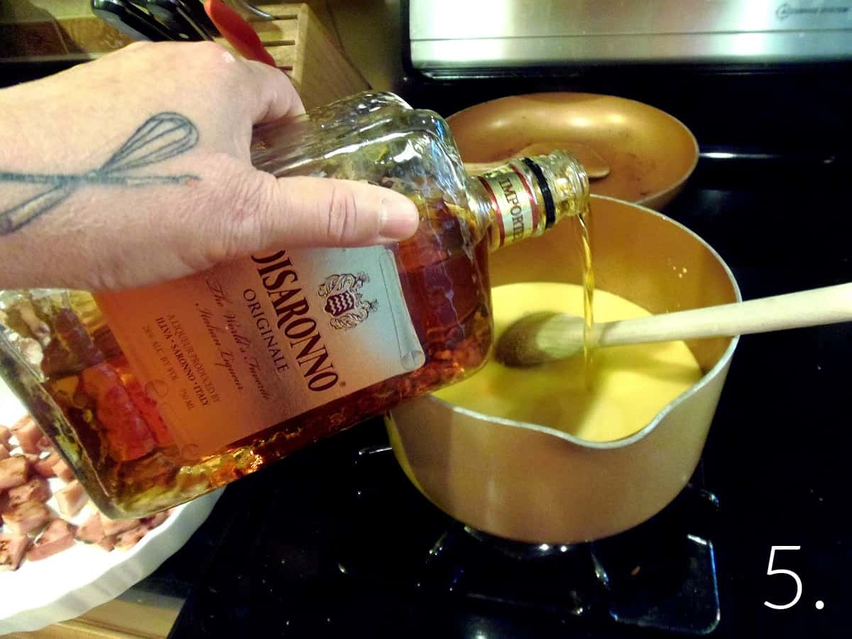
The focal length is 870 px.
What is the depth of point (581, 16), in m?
0.624
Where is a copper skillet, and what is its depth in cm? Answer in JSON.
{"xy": [592, 125], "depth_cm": 68.2}
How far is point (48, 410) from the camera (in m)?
0.388
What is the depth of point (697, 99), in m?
0.656
